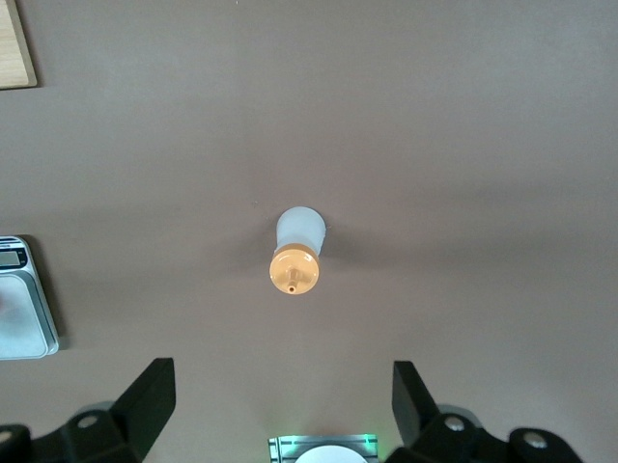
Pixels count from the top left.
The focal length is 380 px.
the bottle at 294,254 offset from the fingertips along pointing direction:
0.231m
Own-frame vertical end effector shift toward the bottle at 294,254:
up
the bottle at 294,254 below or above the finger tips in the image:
above
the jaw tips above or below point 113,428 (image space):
above
